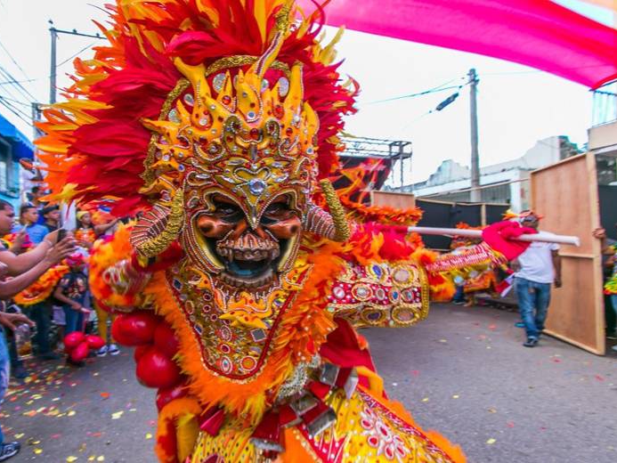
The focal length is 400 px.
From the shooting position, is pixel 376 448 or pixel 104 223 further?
pixel 104 223

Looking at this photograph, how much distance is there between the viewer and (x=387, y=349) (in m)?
5.19

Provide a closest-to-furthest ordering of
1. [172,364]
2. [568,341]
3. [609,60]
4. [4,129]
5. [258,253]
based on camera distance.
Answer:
[258,253], [172,364], [609,60], [568,341], [4,129]

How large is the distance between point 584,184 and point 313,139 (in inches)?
182

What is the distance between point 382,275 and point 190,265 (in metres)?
0.69

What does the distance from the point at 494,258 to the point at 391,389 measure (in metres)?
2.93

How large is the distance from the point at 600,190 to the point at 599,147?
506 centimetres

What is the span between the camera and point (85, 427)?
10.3ft

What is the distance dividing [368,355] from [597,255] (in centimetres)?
430

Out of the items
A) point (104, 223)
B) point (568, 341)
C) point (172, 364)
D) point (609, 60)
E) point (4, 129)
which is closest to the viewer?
point (172, 364)

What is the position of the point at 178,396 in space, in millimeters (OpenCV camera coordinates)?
(-532, 673, 1603)

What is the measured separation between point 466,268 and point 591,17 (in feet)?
5.13

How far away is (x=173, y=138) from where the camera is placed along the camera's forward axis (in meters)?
1.29

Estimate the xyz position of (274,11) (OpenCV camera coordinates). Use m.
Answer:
(-0.12, -0.73, 1.33)

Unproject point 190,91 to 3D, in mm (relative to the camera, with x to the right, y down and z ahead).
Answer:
(-400, -472, 1325)

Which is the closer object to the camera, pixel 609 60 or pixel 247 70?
pixel 247 70

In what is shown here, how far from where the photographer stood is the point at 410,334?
5894 mm

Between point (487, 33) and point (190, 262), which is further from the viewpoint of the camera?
point (487, 33)

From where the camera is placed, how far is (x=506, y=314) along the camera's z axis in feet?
23.4

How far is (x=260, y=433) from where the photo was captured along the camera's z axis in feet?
4.63

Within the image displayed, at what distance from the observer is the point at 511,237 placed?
1.37 meters

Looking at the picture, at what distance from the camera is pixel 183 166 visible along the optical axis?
128 centimetres

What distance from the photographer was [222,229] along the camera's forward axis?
129 cm
